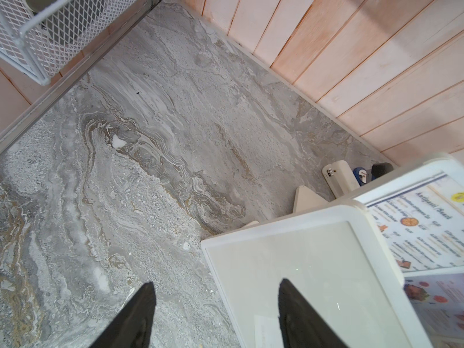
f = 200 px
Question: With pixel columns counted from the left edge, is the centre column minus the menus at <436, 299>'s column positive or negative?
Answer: negative

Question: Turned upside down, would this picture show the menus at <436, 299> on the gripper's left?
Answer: yes

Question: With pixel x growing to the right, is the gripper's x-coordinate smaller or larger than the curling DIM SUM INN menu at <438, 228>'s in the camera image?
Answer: smaller

